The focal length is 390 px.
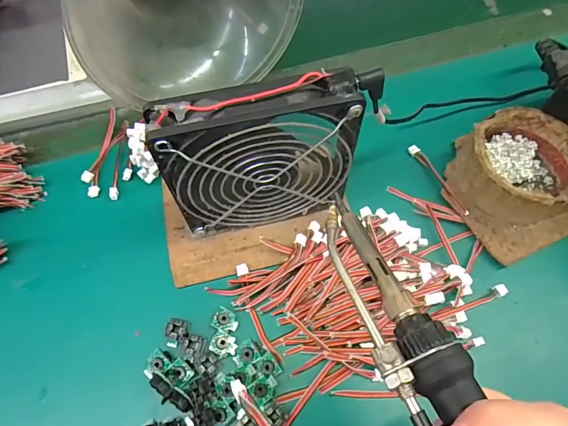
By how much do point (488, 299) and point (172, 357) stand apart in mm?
223

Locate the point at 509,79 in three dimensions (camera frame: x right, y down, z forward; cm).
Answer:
(21.5, -12.8, 37.6)

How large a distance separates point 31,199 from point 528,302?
0.390 m

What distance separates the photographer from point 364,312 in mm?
149

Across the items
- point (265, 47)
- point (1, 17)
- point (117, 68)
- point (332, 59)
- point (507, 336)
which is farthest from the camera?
point (1, 17)

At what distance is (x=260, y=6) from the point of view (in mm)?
328

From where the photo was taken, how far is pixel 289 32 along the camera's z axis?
33.7cm

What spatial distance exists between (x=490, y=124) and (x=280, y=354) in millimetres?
239

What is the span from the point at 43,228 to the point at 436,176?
321 millimetres

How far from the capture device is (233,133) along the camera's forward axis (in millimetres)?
214

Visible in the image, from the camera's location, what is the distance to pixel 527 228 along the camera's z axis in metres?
0.300

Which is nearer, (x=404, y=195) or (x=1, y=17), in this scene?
(x=404, y=195)

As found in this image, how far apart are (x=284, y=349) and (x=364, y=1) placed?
393mm

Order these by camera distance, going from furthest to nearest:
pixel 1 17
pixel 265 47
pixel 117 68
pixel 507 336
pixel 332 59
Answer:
pixel 1 17 > pixel 332 59 > pixel 265 47 > pixel 117 68 > pixel 507 336

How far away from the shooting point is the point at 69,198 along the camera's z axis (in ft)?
1.056

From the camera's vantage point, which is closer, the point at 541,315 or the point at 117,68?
the point at 541,315

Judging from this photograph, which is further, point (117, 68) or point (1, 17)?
point (1, 17)

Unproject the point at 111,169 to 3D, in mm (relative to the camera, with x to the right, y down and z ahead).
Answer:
(-147, -37, 333)

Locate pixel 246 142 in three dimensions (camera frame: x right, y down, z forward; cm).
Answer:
(-2.1, -4.0, 22.4)

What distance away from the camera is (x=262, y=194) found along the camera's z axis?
0.873ft

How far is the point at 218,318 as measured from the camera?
268mm

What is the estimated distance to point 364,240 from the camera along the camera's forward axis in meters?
0.170

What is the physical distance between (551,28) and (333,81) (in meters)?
0.343
